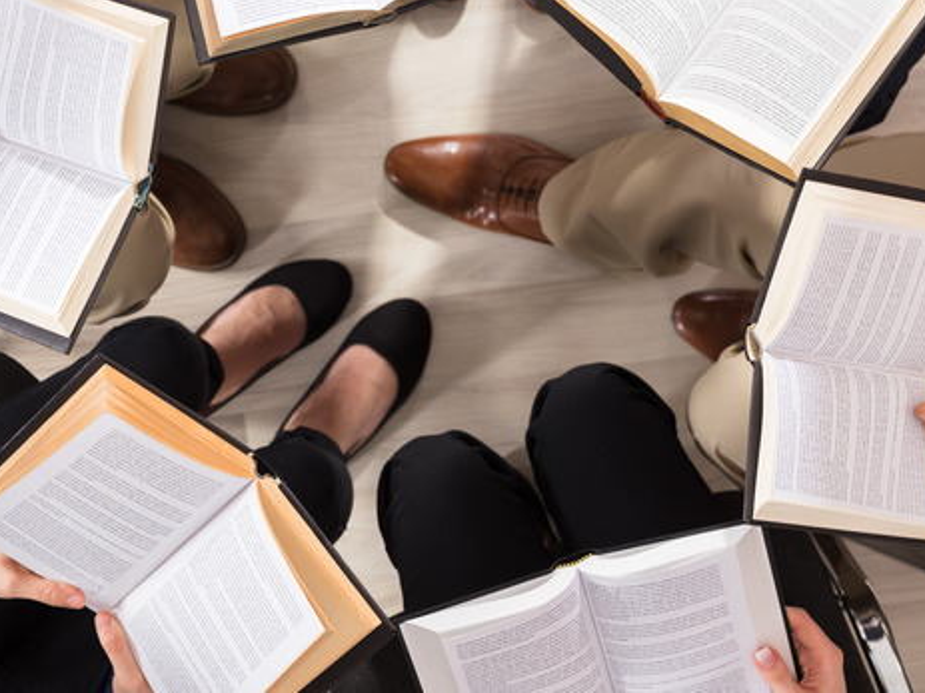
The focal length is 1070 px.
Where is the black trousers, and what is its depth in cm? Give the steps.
Location: (574, 476)
Endpoints: (382, 536), (682, 448)
Apparent size = sqrt((682 - 382)^2 + (536 - 448)^2) = 313 px
Actual size ≈ 30.1 cm
Distance = focal length * actual size / apparent size = 1070 * 30.1 / 313 = 102.9 cm
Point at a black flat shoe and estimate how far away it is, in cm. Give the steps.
Location: (392, 346)
Endpoints: (276, 438), (424, 306)
Apparent size = sqrt((424 - 276)^2 + (438 - 306)^2) = 198 px
Actual size ≈ 23.6 cm
Distance = focal length * actual size / apparent size = 1070 * 23.6 / 198 = 127.5 cm
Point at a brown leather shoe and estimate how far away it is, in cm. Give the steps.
Location: (478, 178)
Endpoints: (382, 164), (542, 188)
Apparent size = sqrt((542 - 382)^2 + (188 - 164)^2) = 162 px
Actual size ≈ 19.6 cm
Distance = focal length * actual size / apparent size = 1070 * 19.6 / 162 = 129.5 cm
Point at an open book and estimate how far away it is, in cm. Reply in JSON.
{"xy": [38, 156], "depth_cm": 89.9}
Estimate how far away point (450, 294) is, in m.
1.331
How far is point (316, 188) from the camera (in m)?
1.342
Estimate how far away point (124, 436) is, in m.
0.818
